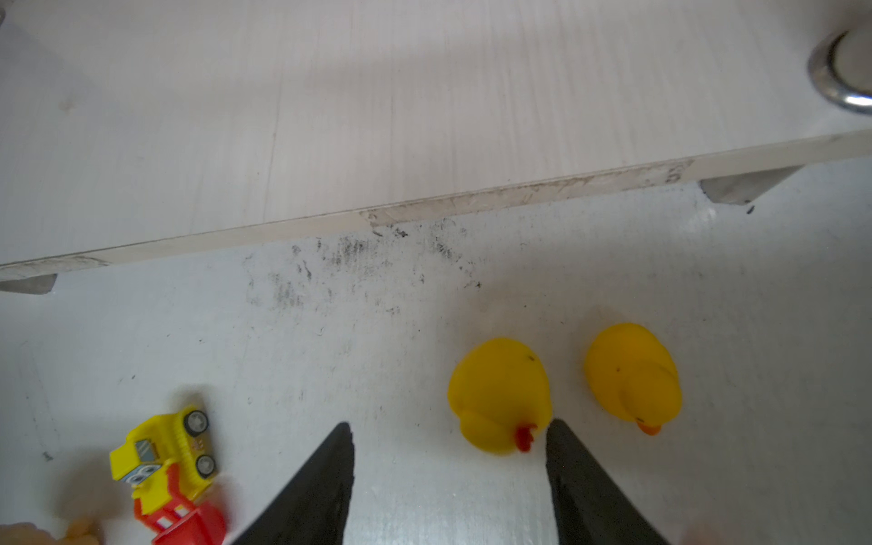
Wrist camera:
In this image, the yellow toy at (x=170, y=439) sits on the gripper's left.
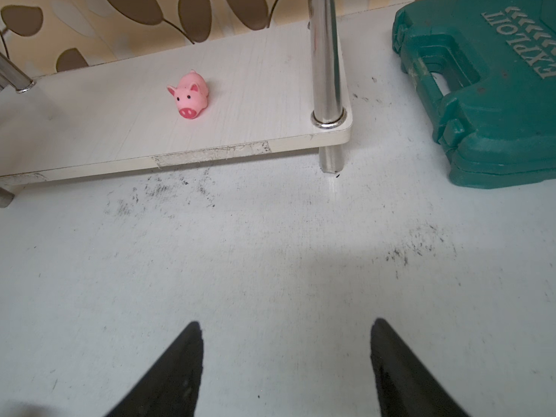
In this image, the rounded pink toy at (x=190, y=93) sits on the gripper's left.
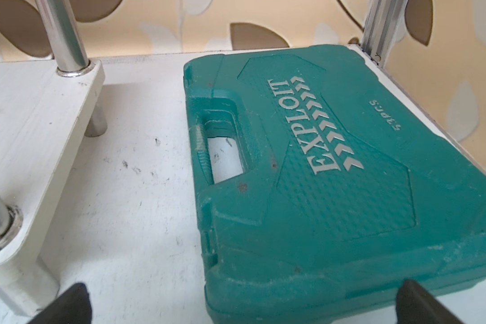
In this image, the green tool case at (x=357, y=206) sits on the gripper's right.
